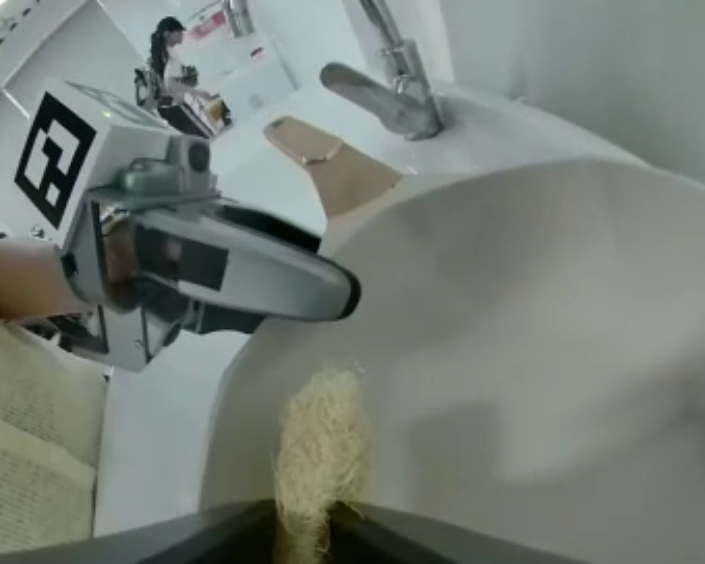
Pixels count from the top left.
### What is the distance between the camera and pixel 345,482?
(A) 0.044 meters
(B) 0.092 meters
B

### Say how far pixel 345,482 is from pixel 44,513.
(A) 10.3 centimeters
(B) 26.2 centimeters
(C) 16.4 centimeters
B

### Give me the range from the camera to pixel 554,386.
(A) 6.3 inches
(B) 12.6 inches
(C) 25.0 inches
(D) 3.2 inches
A

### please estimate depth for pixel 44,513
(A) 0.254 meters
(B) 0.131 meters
B

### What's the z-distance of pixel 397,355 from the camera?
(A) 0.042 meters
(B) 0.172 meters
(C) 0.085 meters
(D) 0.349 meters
B

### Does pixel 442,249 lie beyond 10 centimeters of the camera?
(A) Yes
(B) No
A

